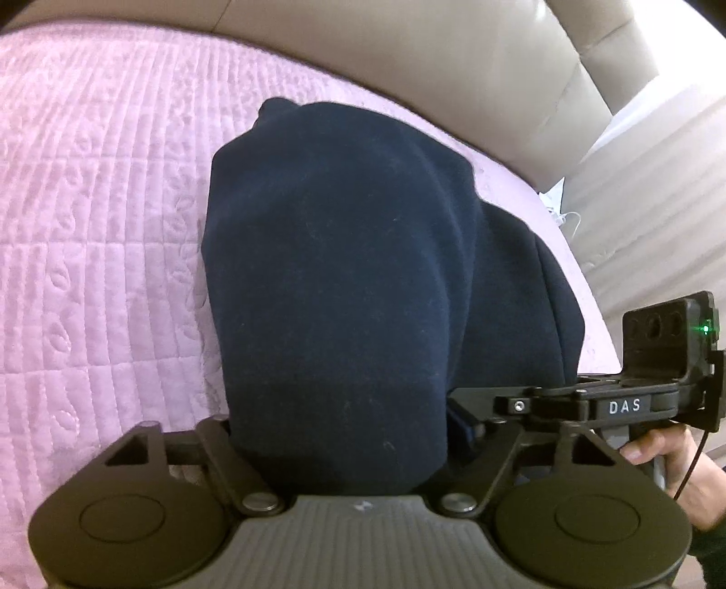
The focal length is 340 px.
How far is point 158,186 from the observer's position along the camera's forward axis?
0.16m

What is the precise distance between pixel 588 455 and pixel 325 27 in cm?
45.5

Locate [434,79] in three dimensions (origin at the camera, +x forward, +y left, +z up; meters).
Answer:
(0.405, -0.103, 0.355)

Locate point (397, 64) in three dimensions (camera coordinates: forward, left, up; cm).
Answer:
(36.8, -4.4, 34.8)

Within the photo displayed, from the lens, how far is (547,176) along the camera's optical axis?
71.9 cm

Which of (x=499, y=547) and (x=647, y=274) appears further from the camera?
(x=647, y=274)

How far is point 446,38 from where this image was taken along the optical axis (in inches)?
13.56

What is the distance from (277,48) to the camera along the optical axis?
300mm

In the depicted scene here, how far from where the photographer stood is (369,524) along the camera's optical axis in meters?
0.05

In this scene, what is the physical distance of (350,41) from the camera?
319 millimetres

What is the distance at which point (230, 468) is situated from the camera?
6.6 centimetres

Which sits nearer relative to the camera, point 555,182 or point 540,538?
point 540,538

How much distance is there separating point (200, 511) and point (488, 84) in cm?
61.8

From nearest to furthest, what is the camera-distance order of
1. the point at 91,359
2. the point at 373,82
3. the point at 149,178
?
the point at 91,359 < the point at 149,178 < the point at 373,82

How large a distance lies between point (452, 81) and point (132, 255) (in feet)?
1.65

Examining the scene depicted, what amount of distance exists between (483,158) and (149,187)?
58.6cm

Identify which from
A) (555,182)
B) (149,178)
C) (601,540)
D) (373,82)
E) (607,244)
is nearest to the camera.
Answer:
(601,540)

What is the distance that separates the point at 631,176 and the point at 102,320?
148.7 centimetres

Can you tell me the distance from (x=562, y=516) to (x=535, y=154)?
794 millimetres

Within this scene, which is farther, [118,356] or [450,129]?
[450,129]

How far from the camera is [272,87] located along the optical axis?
0.863 feet

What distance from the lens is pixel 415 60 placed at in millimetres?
368

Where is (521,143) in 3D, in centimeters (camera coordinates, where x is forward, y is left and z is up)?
(59.1, -32.9, 36.7)
